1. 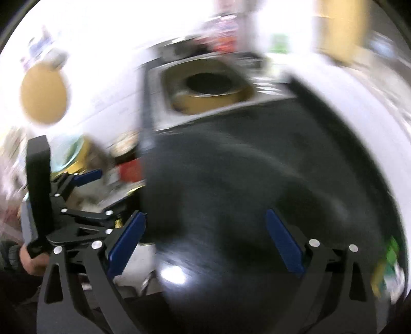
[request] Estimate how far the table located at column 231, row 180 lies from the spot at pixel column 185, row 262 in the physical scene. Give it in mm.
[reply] 167 millimeters
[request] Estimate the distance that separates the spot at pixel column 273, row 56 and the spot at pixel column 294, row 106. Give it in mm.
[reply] 190 millimeters
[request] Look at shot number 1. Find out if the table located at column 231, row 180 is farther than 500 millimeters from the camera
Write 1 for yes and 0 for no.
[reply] 0
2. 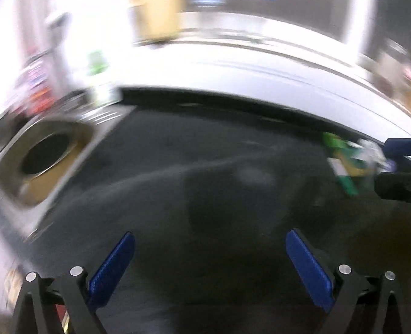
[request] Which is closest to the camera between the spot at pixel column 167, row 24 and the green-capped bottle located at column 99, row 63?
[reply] The spot at pixel column 167, row 24
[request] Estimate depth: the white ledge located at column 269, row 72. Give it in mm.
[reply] 371 millimeters
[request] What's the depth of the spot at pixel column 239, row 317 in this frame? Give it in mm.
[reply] 161 millimeters
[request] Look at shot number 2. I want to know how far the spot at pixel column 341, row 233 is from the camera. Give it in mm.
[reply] 232 millimeters
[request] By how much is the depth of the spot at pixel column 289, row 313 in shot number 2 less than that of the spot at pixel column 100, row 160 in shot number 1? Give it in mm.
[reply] 918 millimeters
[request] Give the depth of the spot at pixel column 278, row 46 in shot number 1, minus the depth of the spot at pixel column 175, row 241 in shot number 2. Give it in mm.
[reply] 115 millimeters
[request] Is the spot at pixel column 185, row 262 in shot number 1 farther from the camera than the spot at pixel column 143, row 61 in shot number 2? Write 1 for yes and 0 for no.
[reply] 0
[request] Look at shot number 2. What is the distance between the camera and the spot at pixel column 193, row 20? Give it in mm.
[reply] 362 millimeters
